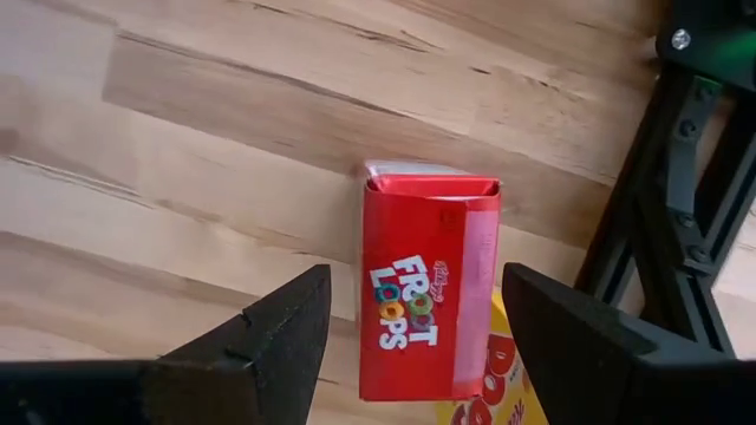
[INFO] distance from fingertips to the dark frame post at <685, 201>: 172 mm
